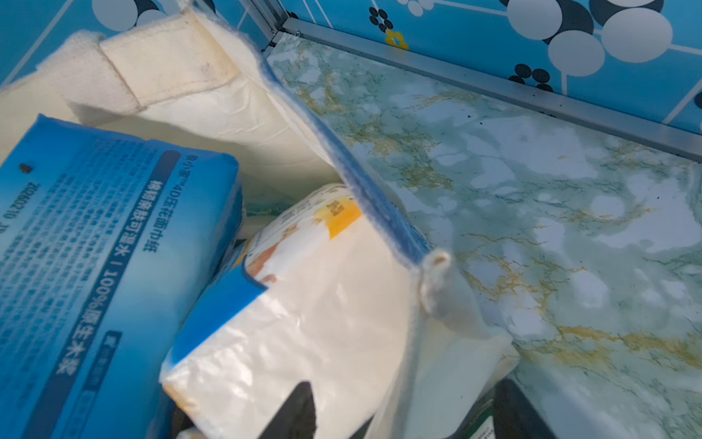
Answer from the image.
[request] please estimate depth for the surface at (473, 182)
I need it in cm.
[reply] Roughly 36.6 cm.
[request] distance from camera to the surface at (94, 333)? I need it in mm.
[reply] Roughly 151 mm.
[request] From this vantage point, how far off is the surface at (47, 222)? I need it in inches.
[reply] Roughly 6.4 in.
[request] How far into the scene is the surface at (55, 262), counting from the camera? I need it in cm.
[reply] Roughly 15.8 cm.
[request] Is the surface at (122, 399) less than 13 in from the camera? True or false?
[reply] True.
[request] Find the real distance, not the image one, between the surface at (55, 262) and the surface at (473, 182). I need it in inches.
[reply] Roughly 12.8 in.
